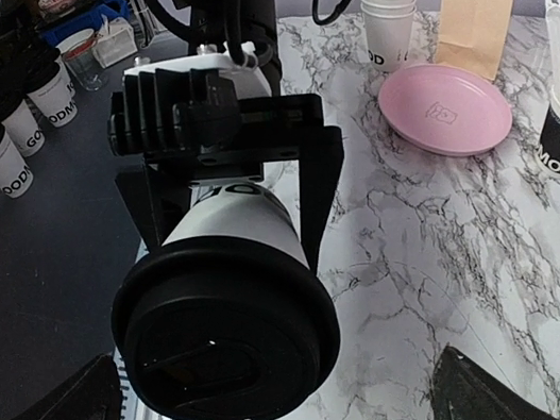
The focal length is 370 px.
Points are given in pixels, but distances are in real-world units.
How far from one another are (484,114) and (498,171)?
0.343ft

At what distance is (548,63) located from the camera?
0.542m

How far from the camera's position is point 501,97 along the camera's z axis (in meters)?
0.457

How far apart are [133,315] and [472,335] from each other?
0.320 m

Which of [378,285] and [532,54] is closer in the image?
[378,285]

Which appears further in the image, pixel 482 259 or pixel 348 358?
pixel 482 259

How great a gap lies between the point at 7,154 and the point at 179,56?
40.0 centimetres

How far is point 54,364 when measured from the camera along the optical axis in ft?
1.155

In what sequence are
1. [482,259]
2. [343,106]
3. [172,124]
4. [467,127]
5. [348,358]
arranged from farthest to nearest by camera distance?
[343,106], [467,127], [482,259], [348,358], [172,124]

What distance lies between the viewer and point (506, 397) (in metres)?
0.066

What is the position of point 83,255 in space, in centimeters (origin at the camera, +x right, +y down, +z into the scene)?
(-26.2, 6.3, 44.0)

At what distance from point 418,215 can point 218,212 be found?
0.307m

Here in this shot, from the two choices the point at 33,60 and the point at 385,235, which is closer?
the point at 385,235

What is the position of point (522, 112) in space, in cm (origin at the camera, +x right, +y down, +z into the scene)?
(38.0, -14.8, 47.3)

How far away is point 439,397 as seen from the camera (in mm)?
92

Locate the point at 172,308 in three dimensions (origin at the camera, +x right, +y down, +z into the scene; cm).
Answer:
(-3.3, 3.0, 10.7)

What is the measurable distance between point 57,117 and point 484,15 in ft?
2.559

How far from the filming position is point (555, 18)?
0.271m

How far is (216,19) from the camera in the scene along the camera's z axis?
178mm

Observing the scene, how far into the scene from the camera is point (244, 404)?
126 mm

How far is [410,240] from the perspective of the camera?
1.258ft

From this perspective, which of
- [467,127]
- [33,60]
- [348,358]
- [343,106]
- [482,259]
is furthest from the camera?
[33,60]

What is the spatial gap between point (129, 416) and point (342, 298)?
0.827 feet
